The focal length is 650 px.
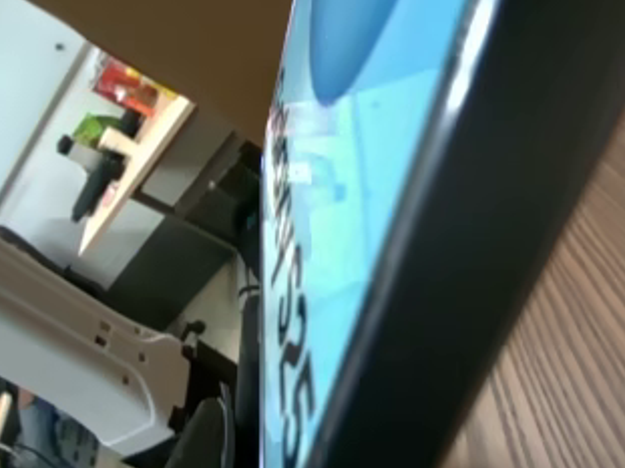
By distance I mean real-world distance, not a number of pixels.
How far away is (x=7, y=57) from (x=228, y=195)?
949 millimetres

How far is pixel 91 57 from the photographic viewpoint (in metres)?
2.255

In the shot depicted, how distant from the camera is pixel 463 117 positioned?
0.031 m

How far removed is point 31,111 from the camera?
2317mm

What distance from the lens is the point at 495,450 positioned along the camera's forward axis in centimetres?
39.8

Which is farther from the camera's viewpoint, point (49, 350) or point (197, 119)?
point (197, 119)

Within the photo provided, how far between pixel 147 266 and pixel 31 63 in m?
0.981

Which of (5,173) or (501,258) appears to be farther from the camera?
(5,173)

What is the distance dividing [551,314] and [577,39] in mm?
404

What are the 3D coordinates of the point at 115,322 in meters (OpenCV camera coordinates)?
(-0.117, 0.052, 0.381)

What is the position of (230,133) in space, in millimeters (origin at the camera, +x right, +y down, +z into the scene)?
(-319, -386, 2459)

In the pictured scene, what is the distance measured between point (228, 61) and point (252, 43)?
0.040 m

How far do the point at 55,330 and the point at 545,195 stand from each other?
348 millimetres

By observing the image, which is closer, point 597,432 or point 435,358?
point 435,358

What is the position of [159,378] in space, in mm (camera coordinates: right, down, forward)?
(-92, 86, 388)

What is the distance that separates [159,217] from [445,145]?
8.796ft

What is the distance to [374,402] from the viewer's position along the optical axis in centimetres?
3.6

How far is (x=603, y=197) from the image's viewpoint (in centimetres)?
41.3

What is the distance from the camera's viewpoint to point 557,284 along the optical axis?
16.24 inches

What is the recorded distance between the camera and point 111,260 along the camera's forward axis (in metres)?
2.750

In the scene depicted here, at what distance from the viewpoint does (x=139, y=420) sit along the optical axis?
37.5cm

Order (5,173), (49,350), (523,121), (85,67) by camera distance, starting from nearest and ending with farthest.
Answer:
(523,121) → (49,350) → (85,67) → (5,173)

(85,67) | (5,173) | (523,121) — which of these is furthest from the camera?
(5,173)
